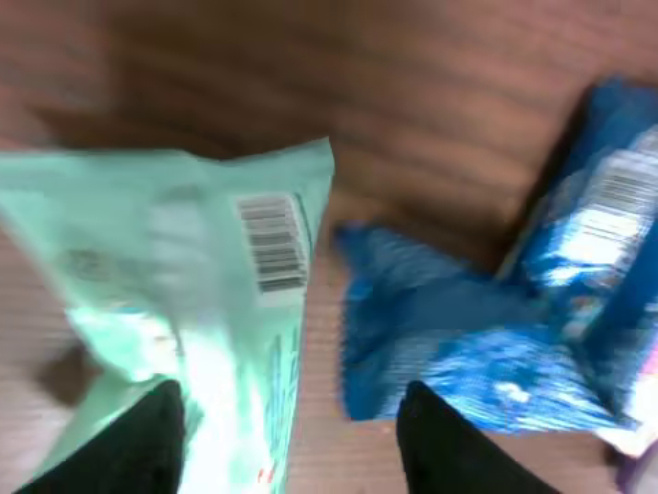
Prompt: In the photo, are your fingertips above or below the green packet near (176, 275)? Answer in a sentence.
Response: The fingertips appear below the green packet near (176, 275) in the photo.

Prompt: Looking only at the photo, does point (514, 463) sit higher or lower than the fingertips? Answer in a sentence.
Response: In the photo, point (514, 463) appears lower than the fingertips.

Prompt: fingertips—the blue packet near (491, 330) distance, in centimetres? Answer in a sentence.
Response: Measured at the fingertips, my distance to the blue packet near (491, 330) is 7.0 cm.

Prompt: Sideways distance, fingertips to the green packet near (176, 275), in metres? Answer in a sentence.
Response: The left-right offset of the green packet near (176, 275) with respect to the end effector is 0.024 m to the left.

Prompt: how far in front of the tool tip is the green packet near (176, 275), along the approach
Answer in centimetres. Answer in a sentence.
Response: Along where the gripper points, the separation between its tips and the green packet near (176, 275) is 1.6 cm.

